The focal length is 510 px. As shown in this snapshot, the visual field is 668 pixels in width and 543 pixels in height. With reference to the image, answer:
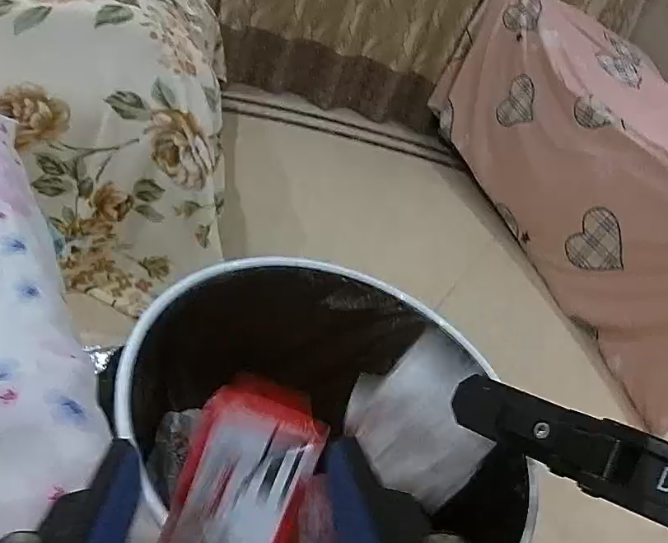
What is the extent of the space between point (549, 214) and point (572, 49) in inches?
23.80

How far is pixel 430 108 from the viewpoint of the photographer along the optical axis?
2.07m

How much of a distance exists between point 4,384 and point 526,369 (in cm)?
115.3

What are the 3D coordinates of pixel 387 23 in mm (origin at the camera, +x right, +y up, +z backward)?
(246, 964, -1825)

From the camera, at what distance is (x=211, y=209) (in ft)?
2.54

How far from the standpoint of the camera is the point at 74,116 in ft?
2.18

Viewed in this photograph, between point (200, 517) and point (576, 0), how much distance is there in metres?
2.37

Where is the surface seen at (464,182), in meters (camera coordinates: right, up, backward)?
(0.504, 0.340, -1.889)

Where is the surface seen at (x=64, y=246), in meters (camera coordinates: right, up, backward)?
(-0.440, 0.048, -0.756)

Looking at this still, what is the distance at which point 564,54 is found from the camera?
1474mm

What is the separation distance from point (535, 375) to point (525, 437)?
42.67 inches

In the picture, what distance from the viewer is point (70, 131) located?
0.67 meters

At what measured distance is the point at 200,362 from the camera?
0.26 metres

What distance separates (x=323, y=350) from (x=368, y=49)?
1835 mm

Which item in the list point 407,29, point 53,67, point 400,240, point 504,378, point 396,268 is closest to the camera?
point 53,67

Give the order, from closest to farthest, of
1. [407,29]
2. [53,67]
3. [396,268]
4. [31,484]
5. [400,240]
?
1. [31,484]
2. [53,67]
3. [396,268]
4. [400,240]
5. [407,29]

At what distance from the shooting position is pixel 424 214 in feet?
5.05

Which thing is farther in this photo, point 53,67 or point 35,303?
point 53,67

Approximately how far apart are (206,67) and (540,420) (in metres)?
0.81

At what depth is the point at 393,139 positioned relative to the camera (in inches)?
77.52

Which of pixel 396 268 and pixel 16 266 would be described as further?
pixel 396 268

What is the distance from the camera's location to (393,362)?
297 mm

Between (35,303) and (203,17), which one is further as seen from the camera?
(203,17)
